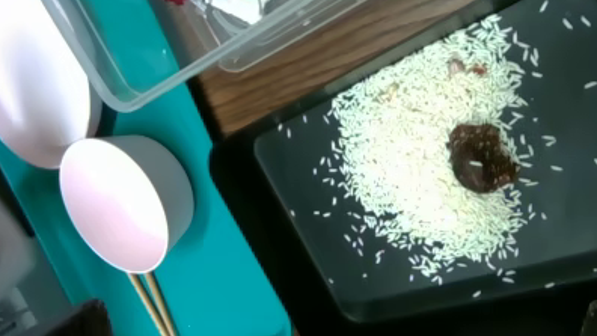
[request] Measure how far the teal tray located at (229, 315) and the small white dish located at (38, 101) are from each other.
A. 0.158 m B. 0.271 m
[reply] B
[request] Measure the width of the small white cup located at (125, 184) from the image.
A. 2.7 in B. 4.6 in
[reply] B
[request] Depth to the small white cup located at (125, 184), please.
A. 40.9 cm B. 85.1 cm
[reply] A
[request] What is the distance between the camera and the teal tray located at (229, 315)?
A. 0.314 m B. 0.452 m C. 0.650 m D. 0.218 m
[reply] B
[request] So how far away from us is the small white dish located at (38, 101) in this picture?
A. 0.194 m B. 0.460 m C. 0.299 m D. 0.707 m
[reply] B
